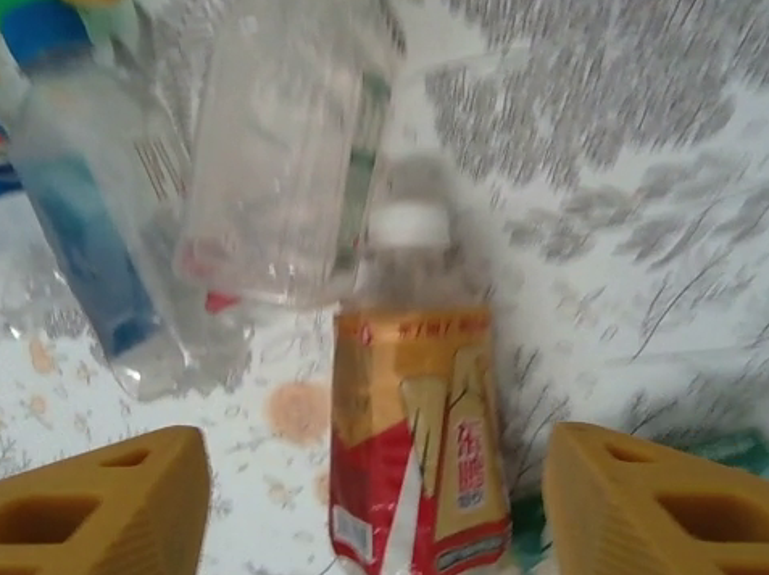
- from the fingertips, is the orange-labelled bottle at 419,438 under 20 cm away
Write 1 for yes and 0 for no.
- 1
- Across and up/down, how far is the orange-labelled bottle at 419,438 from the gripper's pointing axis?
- 1.4 cm right, 8.2 cm down
